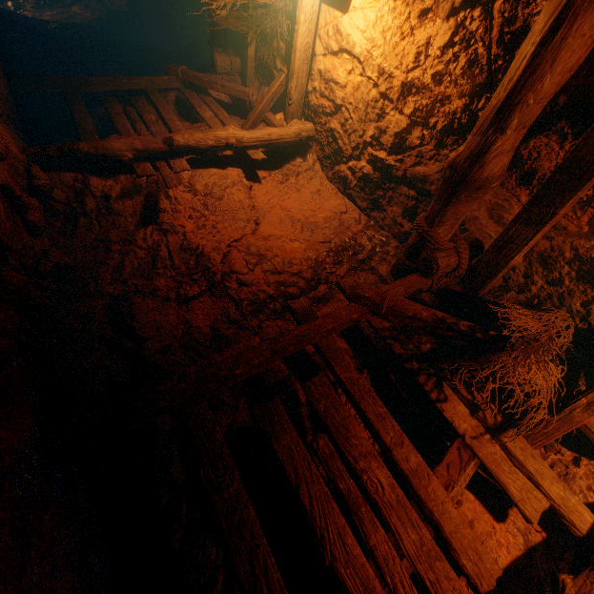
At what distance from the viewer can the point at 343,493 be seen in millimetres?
2264

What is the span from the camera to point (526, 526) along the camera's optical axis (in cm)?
251

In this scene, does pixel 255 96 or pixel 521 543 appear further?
pixel 255 96

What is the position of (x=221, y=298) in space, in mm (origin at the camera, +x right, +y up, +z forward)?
(-899, -22, 3648)

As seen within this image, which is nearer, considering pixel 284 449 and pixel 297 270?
pixel 284 449

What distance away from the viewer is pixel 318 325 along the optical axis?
2.92m

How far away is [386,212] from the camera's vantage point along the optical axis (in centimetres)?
484

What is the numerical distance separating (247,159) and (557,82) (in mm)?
4495

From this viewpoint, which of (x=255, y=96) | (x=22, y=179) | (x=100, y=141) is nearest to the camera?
(x=22, y=179)

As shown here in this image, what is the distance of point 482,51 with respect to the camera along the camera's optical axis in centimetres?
289

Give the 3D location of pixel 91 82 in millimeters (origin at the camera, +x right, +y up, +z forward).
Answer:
(-3716, 3871, 5526)

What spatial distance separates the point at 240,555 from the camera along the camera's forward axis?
6.37ft

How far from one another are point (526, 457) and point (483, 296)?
5.57 ft

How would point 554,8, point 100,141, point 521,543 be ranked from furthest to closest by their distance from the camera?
1. point 100,141
2. point 521,543
3. point 554,8

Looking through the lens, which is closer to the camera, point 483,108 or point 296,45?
point 483,108

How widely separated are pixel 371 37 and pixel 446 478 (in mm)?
5120

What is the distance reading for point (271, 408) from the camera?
2.56 metres

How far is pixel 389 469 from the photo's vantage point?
2799 mm

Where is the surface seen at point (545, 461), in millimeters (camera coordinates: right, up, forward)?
(2384, -1580, 2908)

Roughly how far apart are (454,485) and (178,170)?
4.98m

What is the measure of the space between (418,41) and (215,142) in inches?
118

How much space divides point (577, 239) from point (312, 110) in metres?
4.48

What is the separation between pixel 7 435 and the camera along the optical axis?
4.60ft
